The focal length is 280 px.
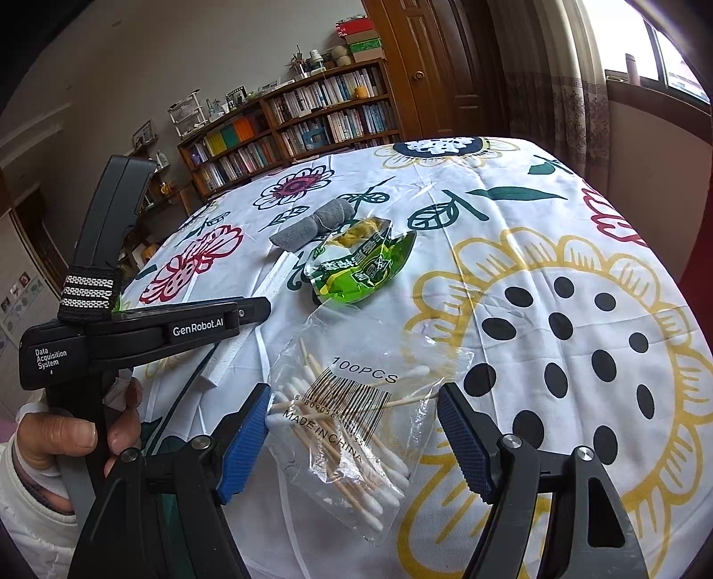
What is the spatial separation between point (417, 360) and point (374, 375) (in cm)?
2.3

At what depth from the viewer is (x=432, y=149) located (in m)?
0.38

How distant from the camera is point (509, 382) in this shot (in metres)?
0.12

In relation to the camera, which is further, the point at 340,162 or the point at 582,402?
the point at 340,162

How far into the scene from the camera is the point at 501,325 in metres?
0.15

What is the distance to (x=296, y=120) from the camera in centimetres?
143.7

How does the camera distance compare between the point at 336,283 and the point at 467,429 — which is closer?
the point at 467,429

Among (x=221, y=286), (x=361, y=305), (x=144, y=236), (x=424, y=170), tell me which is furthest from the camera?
(x=144, y=236)

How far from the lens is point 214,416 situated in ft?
0.52

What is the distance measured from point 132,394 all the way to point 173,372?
9.7cm

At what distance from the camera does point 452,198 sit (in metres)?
0.26

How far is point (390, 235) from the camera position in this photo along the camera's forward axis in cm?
22.2

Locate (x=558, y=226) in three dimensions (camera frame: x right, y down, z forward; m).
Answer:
(0.178, -0.079, 0.188)

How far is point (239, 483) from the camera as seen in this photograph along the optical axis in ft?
0.23

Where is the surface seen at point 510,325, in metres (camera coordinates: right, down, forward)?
(0.089, 0.007, 0.145)

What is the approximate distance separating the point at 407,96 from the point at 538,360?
6.348 ft

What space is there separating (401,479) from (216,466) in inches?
2.74

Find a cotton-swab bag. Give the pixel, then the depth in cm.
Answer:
(352,419), 10.9 cm
